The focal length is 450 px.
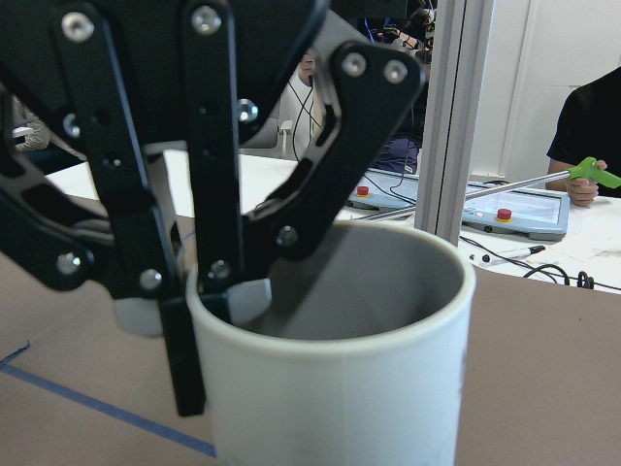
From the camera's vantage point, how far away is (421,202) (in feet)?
1.997

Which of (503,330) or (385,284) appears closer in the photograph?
(385,284)

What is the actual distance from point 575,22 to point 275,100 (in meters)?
2.443

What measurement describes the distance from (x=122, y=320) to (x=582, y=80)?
2.505 m

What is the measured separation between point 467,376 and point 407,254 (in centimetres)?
36.1

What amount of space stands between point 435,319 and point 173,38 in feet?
0.276

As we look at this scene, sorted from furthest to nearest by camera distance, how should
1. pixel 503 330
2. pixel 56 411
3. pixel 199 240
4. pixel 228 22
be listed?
pixel 503 330, pixel 56 411, pixel 199 240, pixel 228 22

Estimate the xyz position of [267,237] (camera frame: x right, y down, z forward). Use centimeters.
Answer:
(-1.1, 0.2, 11.6)

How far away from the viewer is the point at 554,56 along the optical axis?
2103 mm

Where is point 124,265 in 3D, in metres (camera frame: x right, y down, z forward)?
(-0.046, 0.008, 0.110)

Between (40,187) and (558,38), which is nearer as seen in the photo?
(40,187)

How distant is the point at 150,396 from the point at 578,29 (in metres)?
2.362

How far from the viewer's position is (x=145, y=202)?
105 millimetres

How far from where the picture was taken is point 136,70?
9.5 cm

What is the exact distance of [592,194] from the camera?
108.8 cm

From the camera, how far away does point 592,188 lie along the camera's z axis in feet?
3.557

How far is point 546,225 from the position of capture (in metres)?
0.950

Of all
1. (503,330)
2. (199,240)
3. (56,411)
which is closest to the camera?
(199,240)

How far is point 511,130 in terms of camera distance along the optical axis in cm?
229.5

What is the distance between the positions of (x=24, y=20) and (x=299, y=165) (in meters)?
0.067

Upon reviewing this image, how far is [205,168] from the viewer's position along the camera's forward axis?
0.105 metres

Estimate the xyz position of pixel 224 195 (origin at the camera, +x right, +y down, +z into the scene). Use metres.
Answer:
(-0.021, -0.009, 0.108)

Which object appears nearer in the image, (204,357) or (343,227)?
(204,357)
